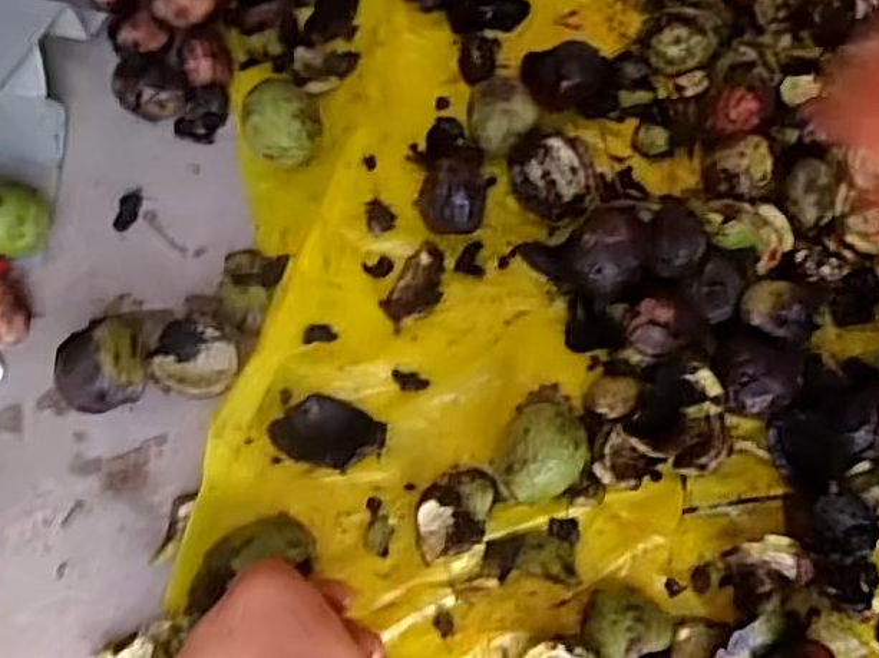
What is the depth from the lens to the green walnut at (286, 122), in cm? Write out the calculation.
Opposite edges: (280, 77), (281, 167)
Real span across the view ≈ 5.1 cm
Span in the image = √((281 - 280)² + (167 - 77)²) = 90 px
Focal length ≈ 820 px
Depth = focal length · real span / span in the image = 820 · 5.1 / 90 = 46.5 cm
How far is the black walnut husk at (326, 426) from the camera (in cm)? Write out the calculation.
Opposite edges: (273, 420), (384, 444)
Real span across the view ≈ 5.7 cm
Span in the image = √((384 - 273)² + (444 - 420)²) = 114 px
Depth = focal length · real span / span in the image = 820 · 5.7 / 114 = 41.0 cm
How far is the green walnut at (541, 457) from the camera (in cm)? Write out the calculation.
Opposite edges: (542, 397), (541, 502)
Real span across the view ≈ 5.2 cm
Span in the image = √((542 - 541)² + (502 - 397)²) = 105 px
Depth = focal length · real span / span in the image = 820 · 5.2 / 105 = 40.6 cm
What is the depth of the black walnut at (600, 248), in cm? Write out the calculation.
Opposite edges: (605, 207), (605, 301)
Real span across the view ≈ 5.1 cm
Span in the image = 301 - 207 = 94 px
Depth = focal length · real span / span in the image = 820 · 5.1 / 94 = 44.5 cm
